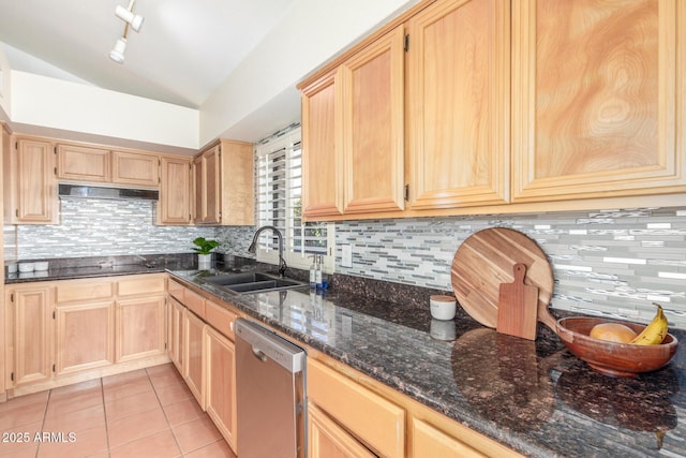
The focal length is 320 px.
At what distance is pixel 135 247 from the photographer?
3559 millimetres

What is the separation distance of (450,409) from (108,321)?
10.5 ft

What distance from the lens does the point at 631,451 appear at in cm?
55

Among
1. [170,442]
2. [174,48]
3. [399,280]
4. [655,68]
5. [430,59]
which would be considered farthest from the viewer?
[174,48]

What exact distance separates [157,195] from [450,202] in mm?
3195

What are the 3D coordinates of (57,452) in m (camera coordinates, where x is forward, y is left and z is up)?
(1.92, 1.69, -1.32)

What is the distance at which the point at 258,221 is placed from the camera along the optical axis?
10.1 ft

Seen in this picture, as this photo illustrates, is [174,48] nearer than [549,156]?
No

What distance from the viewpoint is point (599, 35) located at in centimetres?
78

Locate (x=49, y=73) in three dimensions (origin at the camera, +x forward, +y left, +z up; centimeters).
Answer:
(326, 294, 156)

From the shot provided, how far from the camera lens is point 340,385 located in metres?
1.00

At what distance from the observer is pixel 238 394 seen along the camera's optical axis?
5.25 feet

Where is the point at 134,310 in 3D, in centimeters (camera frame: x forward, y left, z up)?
(298, 191, -75)

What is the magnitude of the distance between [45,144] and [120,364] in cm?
206

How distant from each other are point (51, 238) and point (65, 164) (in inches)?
29.9

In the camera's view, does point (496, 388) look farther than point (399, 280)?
No

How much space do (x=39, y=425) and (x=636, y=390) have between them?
10.6 ft

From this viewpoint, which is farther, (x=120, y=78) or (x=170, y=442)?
(x=120, y=78)

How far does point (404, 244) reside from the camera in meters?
1.63

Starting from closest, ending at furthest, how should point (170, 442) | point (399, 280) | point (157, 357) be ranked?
1. point (399, 280)
2. point (170, 442)
3. point (157, 357)

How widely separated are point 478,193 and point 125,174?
135 inches

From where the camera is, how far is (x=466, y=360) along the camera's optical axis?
3.06 feet

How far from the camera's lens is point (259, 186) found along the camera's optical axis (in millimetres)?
3023
